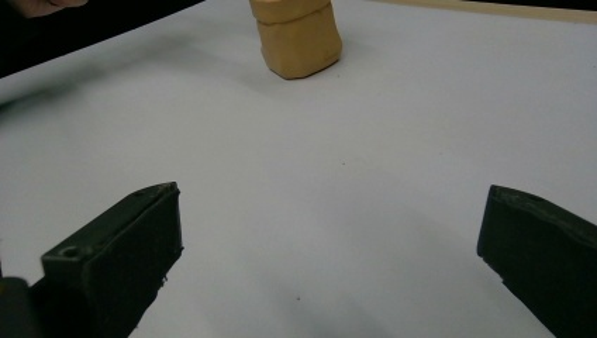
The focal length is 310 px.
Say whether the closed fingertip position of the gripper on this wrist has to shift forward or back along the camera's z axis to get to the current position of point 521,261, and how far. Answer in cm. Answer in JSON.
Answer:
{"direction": "back", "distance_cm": 3.9}

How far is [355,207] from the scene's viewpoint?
0.604ft

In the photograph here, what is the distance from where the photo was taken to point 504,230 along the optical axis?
0.253 ft

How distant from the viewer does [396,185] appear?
0.19m

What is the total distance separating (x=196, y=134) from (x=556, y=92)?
0.29 m

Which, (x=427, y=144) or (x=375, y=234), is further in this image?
(x=427, y=144)

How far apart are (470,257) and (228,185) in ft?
0.51

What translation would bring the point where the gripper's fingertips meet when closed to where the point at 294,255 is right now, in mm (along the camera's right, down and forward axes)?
(-11, 41, 57)

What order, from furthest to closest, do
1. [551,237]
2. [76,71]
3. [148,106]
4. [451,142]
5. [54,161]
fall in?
[76,71] > [148,106] > [54,161] > [451,142] > [551,237]

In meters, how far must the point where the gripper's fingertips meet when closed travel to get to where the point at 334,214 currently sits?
0.08

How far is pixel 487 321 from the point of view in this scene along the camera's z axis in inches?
5.04

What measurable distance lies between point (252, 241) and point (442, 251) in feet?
0.34

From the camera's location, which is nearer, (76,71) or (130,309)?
(130,309)

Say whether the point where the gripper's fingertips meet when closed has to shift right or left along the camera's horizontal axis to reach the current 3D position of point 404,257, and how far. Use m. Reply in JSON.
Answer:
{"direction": "right", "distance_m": 0.046}

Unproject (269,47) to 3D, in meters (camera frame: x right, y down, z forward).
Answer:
(-0.028, -0.120, 0.302)

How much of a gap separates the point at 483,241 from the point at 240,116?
0.24 meters

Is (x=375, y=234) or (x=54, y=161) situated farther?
(x=54, y=161)

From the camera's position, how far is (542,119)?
0.20m

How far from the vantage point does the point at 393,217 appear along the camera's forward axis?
0.571 feet

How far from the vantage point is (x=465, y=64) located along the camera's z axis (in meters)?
0.27

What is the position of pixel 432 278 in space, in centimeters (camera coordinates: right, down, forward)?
(6.4, 5.2, 14.6)

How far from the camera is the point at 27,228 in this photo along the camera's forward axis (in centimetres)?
22.9

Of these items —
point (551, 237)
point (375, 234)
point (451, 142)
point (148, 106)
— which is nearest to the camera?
point (551, 237)

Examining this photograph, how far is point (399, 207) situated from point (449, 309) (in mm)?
59

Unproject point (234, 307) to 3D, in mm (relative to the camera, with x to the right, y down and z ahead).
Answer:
(-32, 70, 155)

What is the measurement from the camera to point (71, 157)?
11.45 inches

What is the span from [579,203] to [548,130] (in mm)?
61
